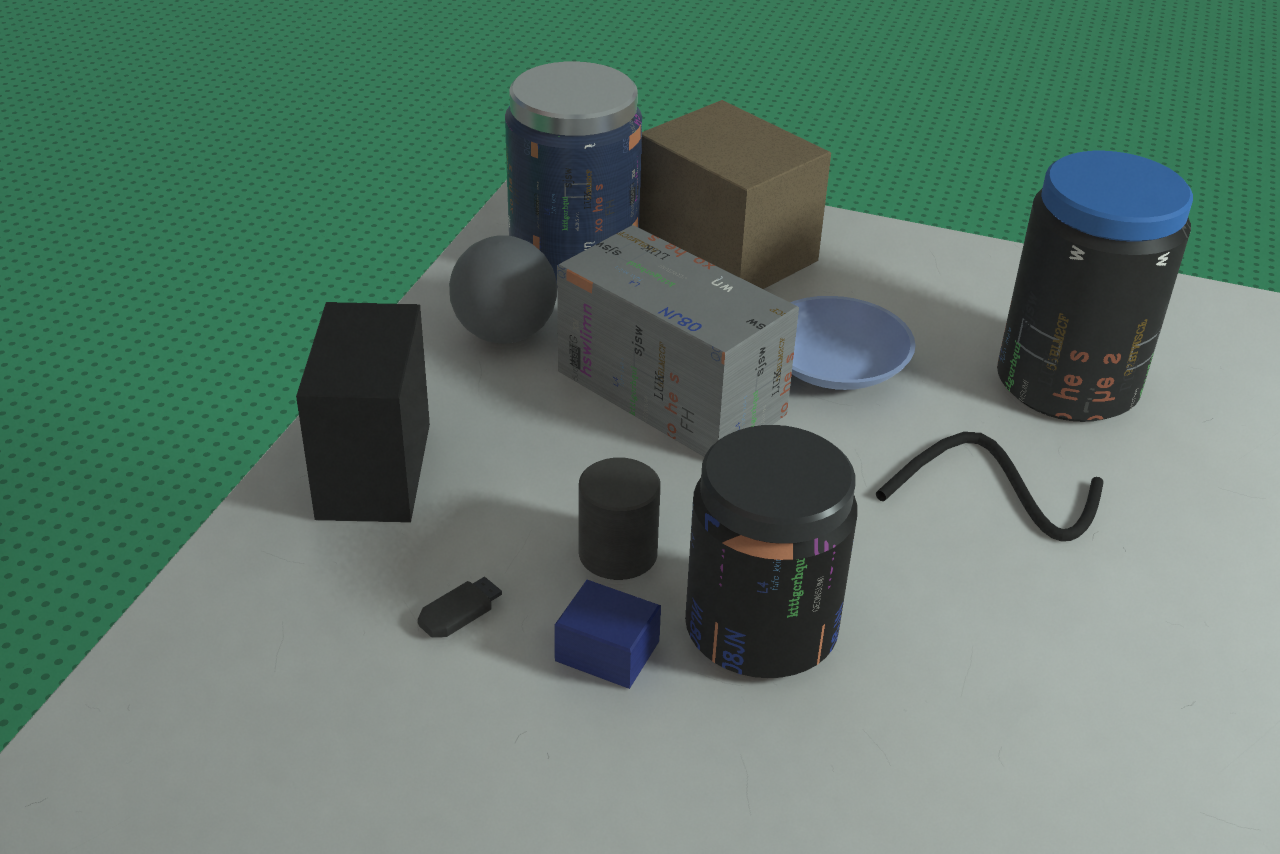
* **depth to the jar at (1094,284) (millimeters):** 801
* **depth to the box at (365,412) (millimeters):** 733
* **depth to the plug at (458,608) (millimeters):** 719
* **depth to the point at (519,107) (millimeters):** 898
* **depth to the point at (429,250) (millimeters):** 2628
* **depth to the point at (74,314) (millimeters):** 2439
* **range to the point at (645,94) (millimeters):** 3154
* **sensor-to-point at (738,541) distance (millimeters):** 648
